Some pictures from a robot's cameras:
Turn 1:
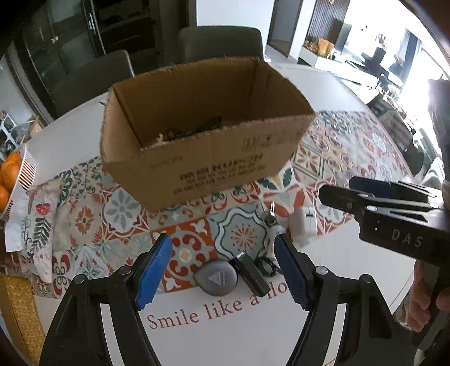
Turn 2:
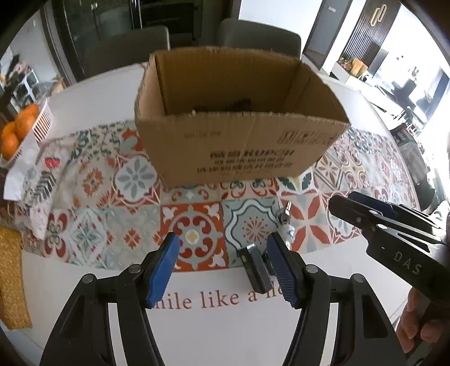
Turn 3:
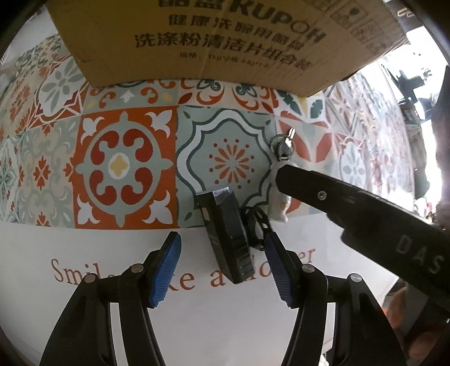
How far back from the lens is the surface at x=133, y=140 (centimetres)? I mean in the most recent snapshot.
Around 12.1 centimetres.

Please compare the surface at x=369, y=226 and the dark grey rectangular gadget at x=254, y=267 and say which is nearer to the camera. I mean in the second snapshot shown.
The surface at x=369, y=226.

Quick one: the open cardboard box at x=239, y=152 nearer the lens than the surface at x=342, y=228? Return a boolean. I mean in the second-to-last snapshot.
True

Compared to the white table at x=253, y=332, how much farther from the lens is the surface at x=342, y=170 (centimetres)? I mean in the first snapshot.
Around 12.5 centimetres.

